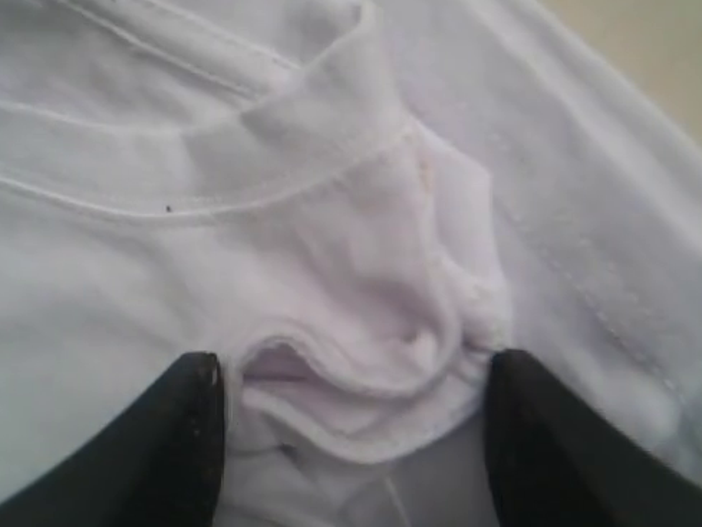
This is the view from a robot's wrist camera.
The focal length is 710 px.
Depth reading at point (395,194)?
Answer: roughly 4.7in
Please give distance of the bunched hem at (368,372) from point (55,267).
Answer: roughly 2.5in
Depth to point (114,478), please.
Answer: roughly 3.2in
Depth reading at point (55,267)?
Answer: roughly 5.3in
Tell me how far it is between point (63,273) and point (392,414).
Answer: roughly 2.6in
